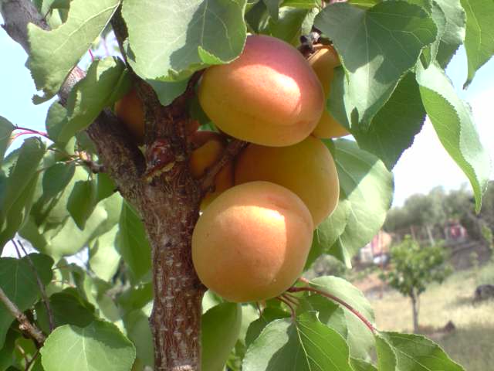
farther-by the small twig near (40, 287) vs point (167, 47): 9.2 centimetres
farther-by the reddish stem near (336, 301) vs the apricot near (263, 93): 6.3 centimetres
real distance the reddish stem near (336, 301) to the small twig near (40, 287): 14.6 centimetres
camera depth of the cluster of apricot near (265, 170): 34.5 centimetres
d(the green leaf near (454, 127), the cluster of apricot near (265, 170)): 8.2 centimetres
